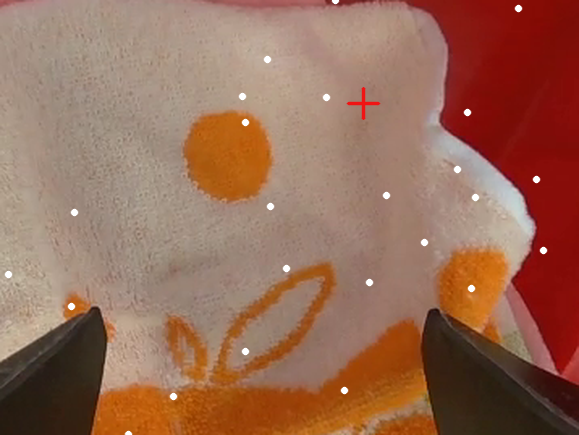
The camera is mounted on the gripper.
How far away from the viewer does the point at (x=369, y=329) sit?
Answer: 6.2 in
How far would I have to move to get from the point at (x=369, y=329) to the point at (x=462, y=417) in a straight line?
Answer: 1.6 in
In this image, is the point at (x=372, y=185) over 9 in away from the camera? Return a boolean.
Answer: false
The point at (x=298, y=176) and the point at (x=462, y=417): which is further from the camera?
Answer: the point at (x=298, y=176)
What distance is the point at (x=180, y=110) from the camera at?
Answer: 6.3 in
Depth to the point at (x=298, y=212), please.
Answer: 6.6 in
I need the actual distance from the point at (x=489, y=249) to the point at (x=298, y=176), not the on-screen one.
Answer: 2.1 in
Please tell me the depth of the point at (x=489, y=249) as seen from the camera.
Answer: 5.8 in
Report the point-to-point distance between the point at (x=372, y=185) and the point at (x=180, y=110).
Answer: 2.1 in
